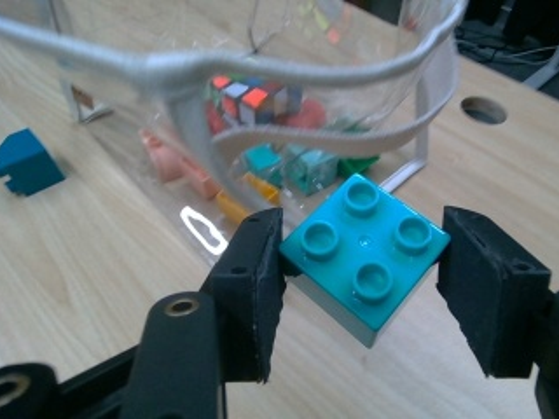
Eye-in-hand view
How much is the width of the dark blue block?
The span of the dark blue block from edge to edge is 1.2 inches.
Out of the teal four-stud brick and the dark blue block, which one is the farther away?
From the camera's viewpoint, the farther of the teal four-stud brick and the dark blue block is the dark blue block.
